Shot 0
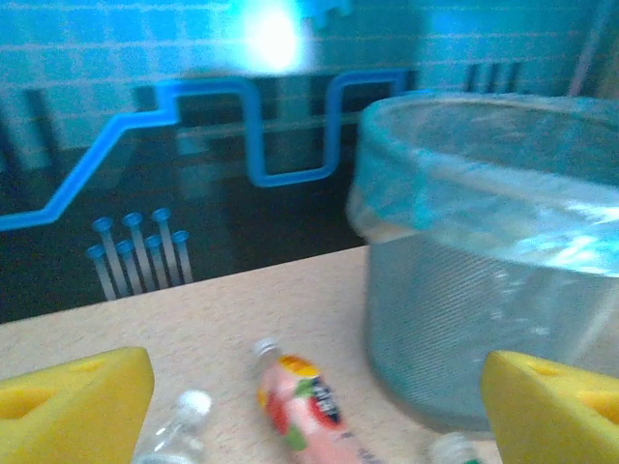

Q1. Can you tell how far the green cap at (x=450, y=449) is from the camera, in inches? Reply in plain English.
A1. Maybe 13.1 inches.

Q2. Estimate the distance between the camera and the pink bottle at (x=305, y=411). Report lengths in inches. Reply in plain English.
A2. 13.4 inches, roughly.

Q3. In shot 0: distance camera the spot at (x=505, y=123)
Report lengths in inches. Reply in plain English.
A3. I'd say 16.7 inches.

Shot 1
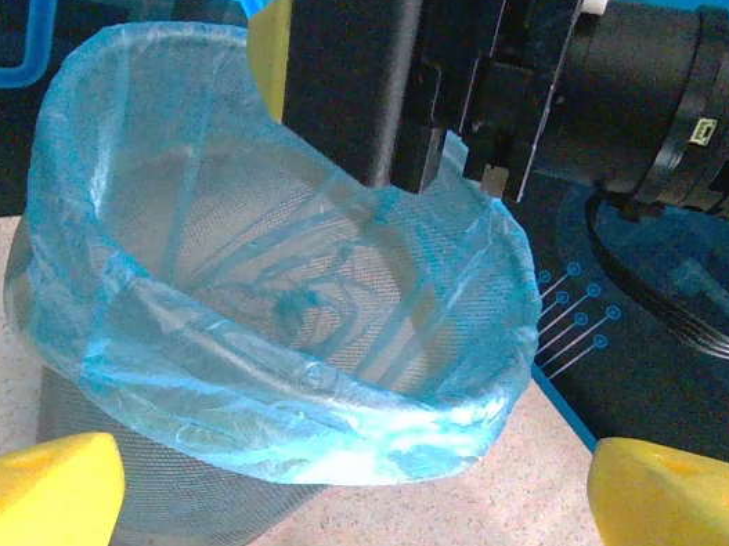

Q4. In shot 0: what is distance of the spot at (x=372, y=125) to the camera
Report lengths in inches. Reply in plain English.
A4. About 12.2 inches from the camera.

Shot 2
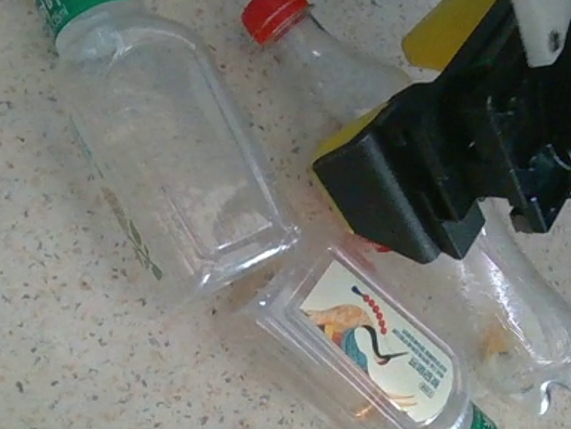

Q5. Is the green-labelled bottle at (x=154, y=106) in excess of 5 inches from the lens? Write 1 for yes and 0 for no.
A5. 1

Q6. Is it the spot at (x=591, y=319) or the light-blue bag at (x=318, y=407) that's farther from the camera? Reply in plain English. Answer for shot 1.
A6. The spot at (x=591, y=319) is more distant.

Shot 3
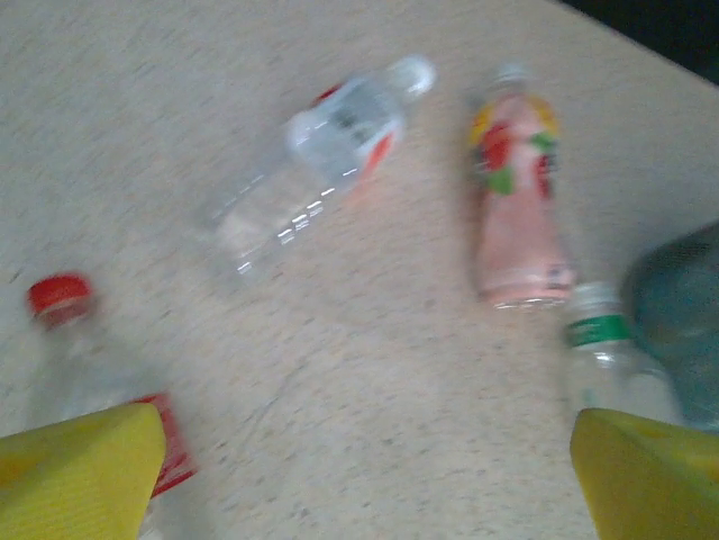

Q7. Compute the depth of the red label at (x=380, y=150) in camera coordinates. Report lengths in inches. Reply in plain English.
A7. It's 11.8 inches away.

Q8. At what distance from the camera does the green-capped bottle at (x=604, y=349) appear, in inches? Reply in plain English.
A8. Roughly 12.8 inches.

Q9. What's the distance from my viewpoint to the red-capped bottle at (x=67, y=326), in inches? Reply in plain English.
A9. Estimated at 9.2 inches.

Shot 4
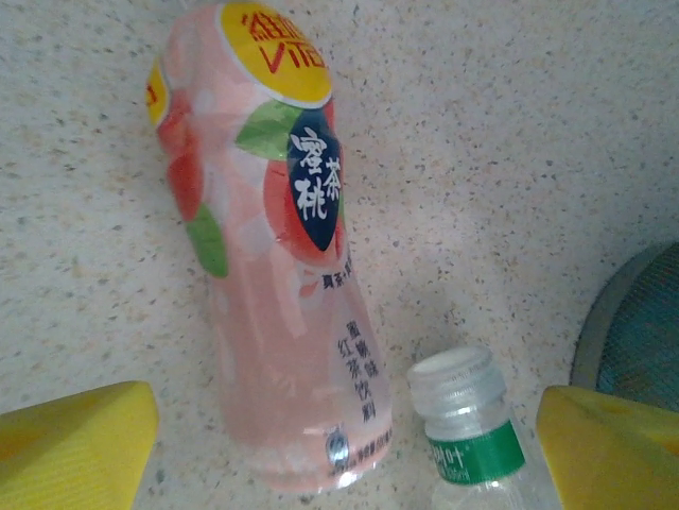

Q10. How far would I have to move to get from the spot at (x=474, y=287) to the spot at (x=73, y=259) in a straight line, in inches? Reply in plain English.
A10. 7.5 inches

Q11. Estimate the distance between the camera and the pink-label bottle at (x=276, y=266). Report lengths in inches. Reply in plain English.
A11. Roughly 5.4 inches from the viewpoint.

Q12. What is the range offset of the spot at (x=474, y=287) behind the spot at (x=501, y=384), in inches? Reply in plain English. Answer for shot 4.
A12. by 1.8 inches

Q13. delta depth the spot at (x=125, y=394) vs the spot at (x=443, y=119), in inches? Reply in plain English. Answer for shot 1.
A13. 0.9 inches more distance.

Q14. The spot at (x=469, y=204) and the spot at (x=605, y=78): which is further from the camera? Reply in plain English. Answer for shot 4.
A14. Farther: the spot at (x=605, y=78)

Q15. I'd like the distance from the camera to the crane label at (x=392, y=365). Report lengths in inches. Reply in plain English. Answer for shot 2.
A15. Estimated at 8.9 inches.

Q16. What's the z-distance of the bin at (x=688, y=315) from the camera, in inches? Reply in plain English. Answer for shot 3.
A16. 12.6 inches or so.

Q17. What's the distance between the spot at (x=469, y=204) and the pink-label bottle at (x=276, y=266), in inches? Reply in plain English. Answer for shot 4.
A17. Roughly 5.1 inches in a straight line.

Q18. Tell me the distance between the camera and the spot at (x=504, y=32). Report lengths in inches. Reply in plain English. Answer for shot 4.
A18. Close to 9.5 inches.

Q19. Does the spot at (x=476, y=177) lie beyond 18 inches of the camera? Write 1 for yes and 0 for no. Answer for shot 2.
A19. 0

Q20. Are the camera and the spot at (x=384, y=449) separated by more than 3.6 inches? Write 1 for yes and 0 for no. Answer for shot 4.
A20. 1

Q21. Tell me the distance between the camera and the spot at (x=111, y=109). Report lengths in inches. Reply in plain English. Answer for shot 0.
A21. Depth: 16.9 inches.

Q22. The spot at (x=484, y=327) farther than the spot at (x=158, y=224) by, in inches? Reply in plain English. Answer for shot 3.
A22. By about 2.1 inches.

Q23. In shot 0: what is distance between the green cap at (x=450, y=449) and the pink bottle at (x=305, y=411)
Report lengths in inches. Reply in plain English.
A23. Looks like 5.3 inches.

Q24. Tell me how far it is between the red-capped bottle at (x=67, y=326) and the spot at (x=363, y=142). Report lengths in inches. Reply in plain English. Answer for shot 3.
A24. Approximately 8.0 inches.

